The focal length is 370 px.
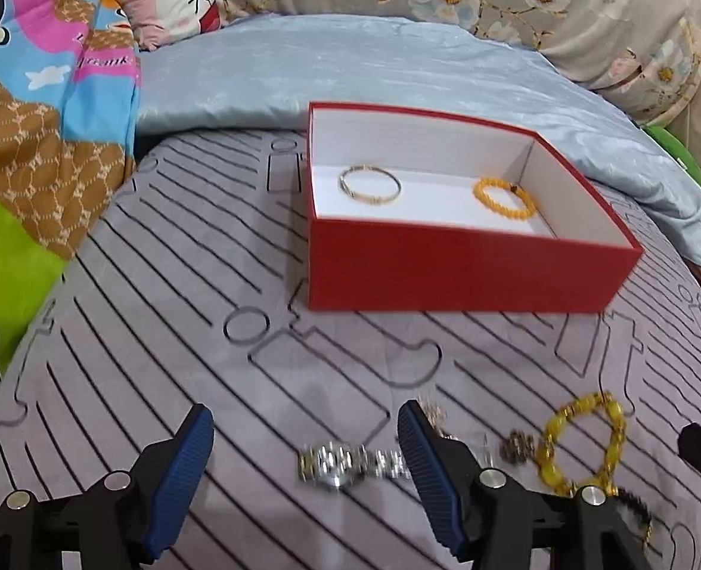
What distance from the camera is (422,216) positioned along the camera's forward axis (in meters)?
0.29

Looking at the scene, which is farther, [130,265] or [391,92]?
[391,92]

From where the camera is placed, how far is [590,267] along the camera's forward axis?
7.80 inches

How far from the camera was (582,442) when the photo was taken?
0.17m

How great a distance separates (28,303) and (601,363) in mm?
420

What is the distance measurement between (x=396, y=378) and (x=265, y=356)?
7.0cm

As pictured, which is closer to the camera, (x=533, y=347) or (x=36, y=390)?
(x=36, y=390)

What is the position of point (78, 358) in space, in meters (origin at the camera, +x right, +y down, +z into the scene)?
(-0.154, 0.040, 0.165)

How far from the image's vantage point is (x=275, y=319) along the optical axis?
0.20m

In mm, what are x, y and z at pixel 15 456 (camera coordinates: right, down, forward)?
(-176, 90, 117)

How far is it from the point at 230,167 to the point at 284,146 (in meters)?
0.07

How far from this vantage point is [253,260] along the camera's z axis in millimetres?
235

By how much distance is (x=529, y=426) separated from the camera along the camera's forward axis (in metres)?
0.17

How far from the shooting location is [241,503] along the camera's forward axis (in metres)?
0.13

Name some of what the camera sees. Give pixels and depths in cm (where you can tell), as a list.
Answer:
- red box (470, 266): 19.3 cm
- yellow bead bracelet (580, 449)
- thin gold bangle (370, 182)
- silver chain bracelet (351, 463)
- orange bead bracelet (506, 198)
- light blue quilt (362, 61): 53.3 cm

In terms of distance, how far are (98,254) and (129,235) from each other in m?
0.03

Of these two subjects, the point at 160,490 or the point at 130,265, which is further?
the point at 130,265

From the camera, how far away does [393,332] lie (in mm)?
208
